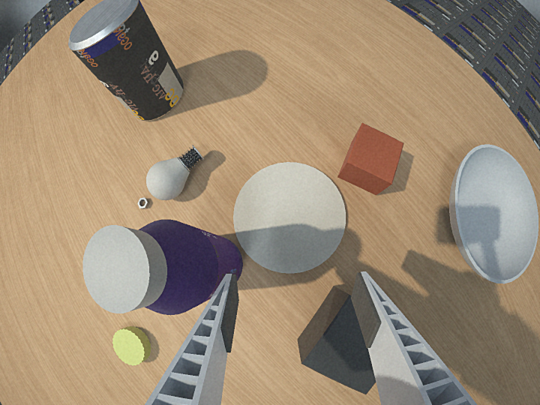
1. How far is the cap at (131, 345) from me, looking through this camera?
17.7 centimetres.
2. Calculate the distance from the cap at (131, 345) to the bulb at (171, 175).
15.6 centimetres.
3. What is the depth value of the coaster at (289, 217)?
20.4 centimetres.
